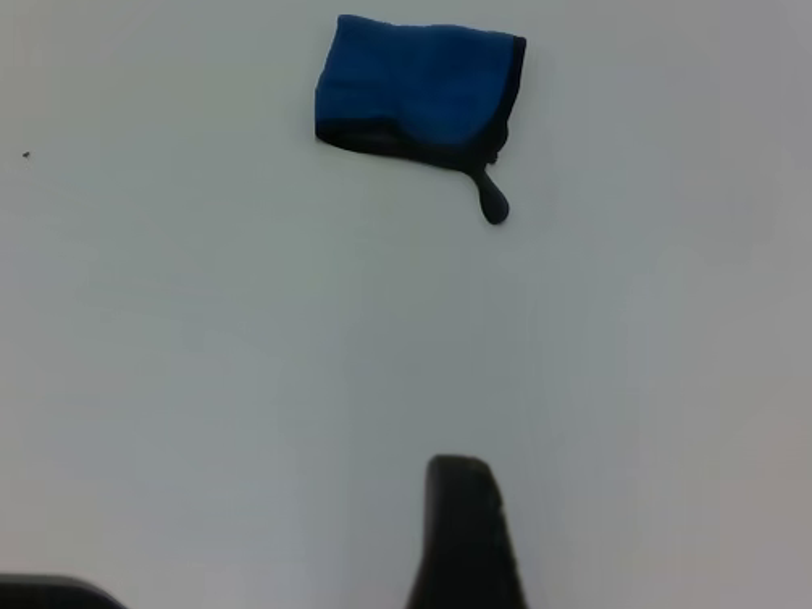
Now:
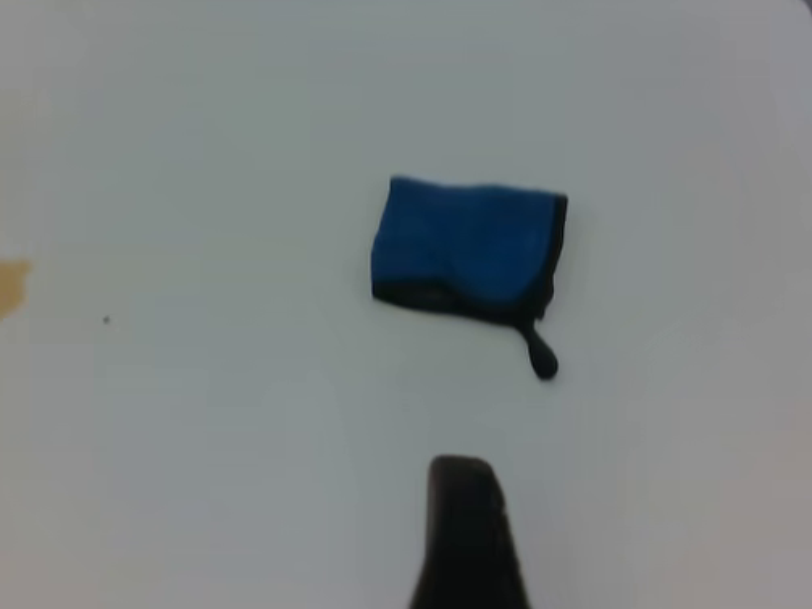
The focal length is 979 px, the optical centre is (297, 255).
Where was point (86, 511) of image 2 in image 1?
[4, 351]
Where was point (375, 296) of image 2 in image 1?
[319, 138]
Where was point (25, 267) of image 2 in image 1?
out of view
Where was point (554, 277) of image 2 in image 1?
[508, 121]
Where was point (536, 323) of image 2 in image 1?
[488, 168]
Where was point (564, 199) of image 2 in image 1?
[522, 42]
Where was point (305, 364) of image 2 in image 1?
[243, 206]
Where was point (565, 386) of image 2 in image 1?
[516, 229]
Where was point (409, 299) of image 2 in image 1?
[355, 142]
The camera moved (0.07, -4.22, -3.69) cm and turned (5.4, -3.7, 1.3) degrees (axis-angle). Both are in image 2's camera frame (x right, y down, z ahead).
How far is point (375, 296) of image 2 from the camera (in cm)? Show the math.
Same point in image 1: (319, 138)
Lens distortion: small
With the camera's turn undone = (319, 138) rotated by (-5.4, 3.7, -1.3) degrees = (380, 229)
Parallax in y = 229 - 296 = -67 px
Pixels from centre = 229 - 255 = -26 px
Depth = (focal length * move down - pixels from centre * move ahead) / parallax = (979 * (-4.22) - (-26) * (-3.69)) / (-67) = (-4131.38 - 95.94) / (-67) = -4227.32 / (-67) = 63.1 cm
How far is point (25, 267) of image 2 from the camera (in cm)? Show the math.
Same point in image 1: out of view, so can't triangulate
Depth ≈ 66.7 cm
